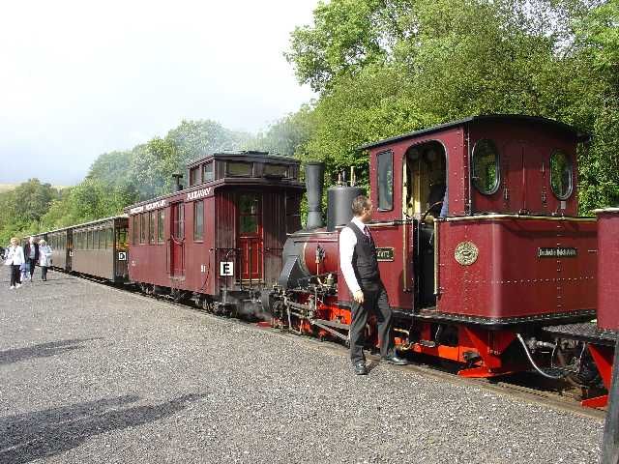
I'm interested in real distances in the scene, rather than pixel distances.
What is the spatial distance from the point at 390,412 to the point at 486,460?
113 cm

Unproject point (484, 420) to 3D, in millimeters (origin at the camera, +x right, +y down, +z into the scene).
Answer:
(1346, 1451, 4668)

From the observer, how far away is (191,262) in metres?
12.5

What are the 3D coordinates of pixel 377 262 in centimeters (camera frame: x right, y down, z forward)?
(75, 33, 665)

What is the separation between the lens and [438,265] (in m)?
6.17

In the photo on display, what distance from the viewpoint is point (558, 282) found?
598 centimetres

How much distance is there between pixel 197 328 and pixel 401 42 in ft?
73.5

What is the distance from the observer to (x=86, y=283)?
2364 centimetres

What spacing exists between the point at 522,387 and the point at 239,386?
2.74m

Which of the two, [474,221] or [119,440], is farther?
[474,221]

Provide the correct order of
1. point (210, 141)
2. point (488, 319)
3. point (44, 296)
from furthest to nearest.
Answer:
point (210, 141)
point (44, 296)
point (488, 319)

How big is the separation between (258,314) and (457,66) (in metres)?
9.24

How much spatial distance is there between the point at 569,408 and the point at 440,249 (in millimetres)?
1901

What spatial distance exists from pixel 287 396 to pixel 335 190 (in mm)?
3818

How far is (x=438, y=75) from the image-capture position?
17453 mm

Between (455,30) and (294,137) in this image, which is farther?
(294,137)

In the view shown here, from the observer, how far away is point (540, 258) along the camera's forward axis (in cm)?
581

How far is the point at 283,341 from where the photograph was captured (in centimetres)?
844

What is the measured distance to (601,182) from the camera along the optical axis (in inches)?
547

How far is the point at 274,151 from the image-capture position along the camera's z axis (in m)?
31.4

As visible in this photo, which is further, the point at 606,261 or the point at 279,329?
the point at 279,329

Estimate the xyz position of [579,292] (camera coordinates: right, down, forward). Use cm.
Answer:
(276, 62, 617)

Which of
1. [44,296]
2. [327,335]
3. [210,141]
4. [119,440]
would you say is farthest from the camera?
[210,141]
